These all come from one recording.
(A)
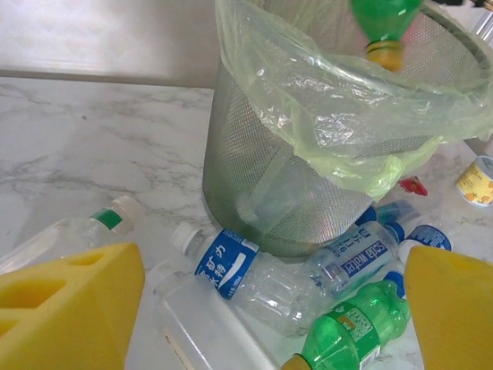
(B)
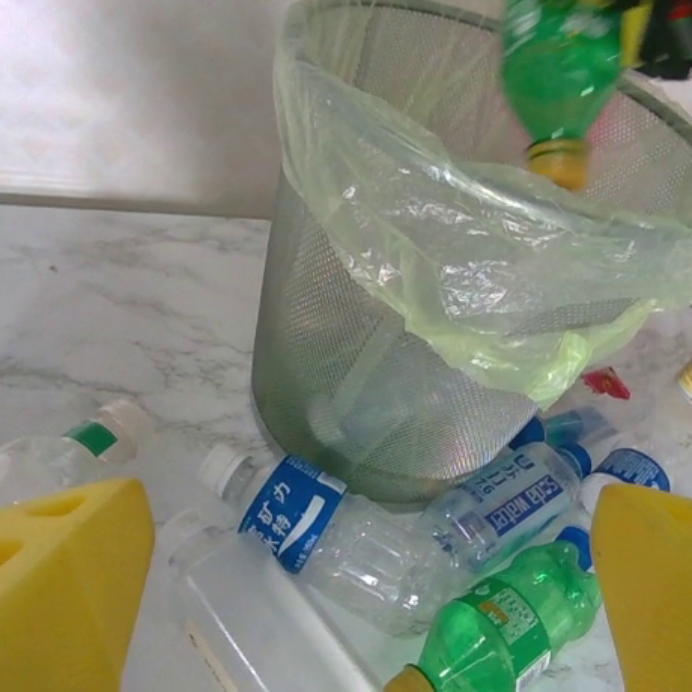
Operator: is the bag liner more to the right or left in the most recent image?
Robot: Right.
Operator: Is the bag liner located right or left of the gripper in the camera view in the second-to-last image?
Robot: Right.
